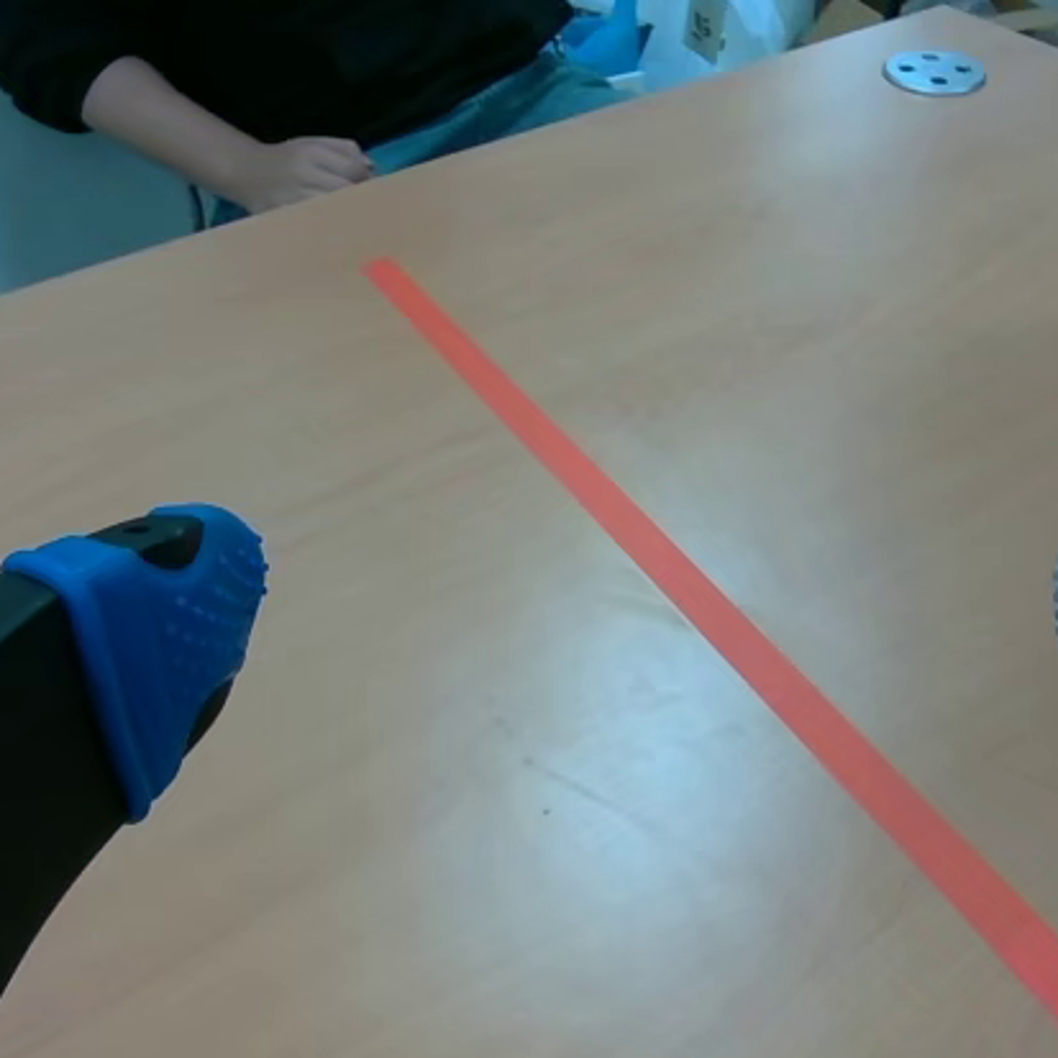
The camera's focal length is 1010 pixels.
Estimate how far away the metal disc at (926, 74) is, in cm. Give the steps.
Real size ≈ 7.7 cm
Edges: (885, 74), (984, 74)
Size in pixels = 984 − 885 = 99 px
Distance = focal length × real size / size in pixels = 1010 × 7.7 / 99 = 78.6 cm
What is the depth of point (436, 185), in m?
0.67
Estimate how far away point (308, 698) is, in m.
0.39
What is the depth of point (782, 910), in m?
0.33
